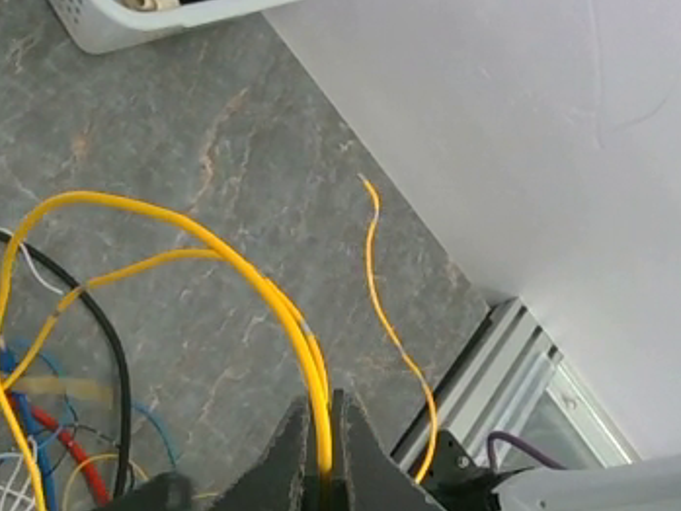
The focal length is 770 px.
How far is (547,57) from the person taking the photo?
697mm

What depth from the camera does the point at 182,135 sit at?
66.8cm

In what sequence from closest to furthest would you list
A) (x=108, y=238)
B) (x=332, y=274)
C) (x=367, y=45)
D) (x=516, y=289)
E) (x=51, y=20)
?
1. (x=108, y=238)
2. (x=51, y=20)
3. (x=332, y=274)
4. (x=367, y=45)
5. (x=516, y=289)

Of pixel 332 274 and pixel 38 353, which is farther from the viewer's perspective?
pixel 332 274

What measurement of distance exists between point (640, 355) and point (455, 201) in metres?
0.255

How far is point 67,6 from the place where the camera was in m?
0.602

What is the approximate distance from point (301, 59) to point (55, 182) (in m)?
0.316

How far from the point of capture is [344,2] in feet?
2.546

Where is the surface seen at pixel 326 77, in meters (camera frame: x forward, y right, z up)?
(0.804, -0.015, 0.183)

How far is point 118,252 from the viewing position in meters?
0.590

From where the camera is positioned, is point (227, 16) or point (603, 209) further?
point (603, 209)

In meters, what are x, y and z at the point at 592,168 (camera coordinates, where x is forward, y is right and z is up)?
(0.727, 0.236, 0.081)

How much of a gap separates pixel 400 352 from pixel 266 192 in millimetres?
197

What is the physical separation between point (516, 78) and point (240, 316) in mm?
337

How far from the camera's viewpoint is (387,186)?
2.630ft

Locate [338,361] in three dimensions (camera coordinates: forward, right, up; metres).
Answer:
(0.680, -0.002, -0.096)

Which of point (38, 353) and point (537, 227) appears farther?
point (537, 227)

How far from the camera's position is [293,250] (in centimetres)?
69.5

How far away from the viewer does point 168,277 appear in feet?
1.996

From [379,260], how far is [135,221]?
0.252m

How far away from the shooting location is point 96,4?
53.6 cm

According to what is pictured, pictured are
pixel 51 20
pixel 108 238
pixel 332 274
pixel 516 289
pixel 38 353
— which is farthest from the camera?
pixel 516 289

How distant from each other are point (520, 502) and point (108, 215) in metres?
0.372
